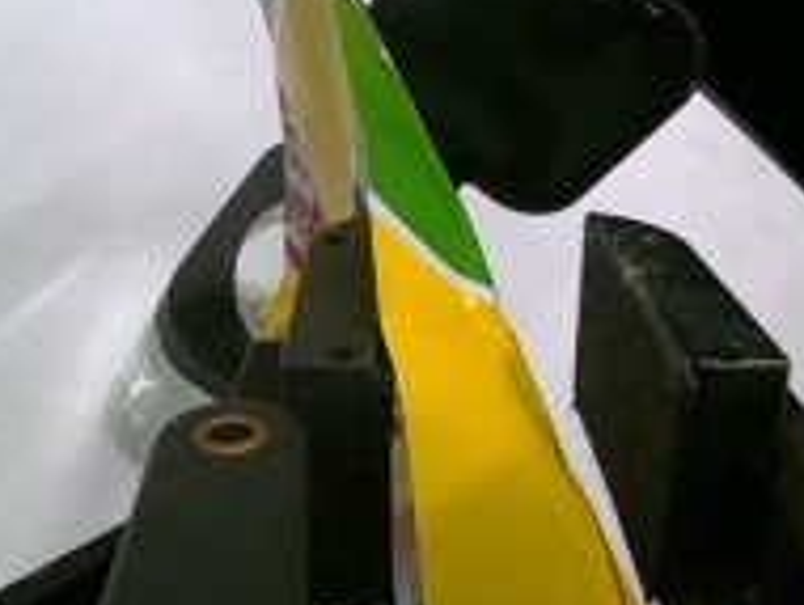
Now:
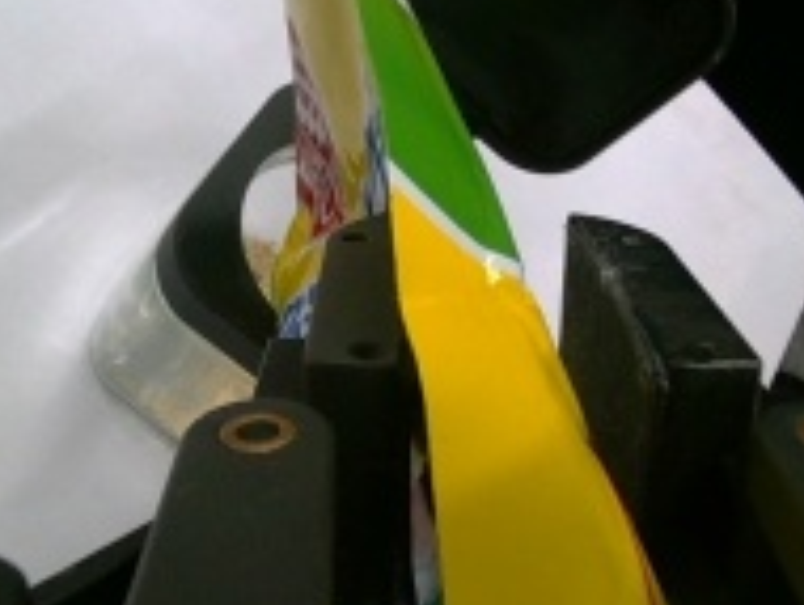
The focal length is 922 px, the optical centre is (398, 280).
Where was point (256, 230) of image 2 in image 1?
[248, 290]
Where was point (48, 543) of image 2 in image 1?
hidden
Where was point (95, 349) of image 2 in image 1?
[112, 410]
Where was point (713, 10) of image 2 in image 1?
[682, 45]
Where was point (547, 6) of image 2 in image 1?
[522, 51]
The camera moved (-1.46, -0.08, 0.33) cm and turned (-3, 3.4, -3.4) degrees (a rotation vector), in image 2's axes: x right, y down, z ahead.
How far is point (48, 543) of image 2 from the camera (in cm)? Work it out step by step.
In image 1: hidden, so can't triangulate
Depth by eye: about 24.0 cm
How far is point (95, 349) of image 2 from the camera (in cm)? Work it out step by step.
In image 1: (112, 410)
Lens distortion: small
Without the rotation = (112, 410) rotated by (3, -3.4, 3.4) degrees = (47, 344)
Parallax in x = 47 - 95 = -48 px
Pixels from centre = 47 - 398 = -351 px
Depth = (focal length * move right - pixels from centre * move ahead) / parallax = (922 * (-1.46) - (-351) * 0.33) / (-48) = (-1346.12 - (-115.83)) / (-48) = -1230.29 / (-48) = 25.6 cm
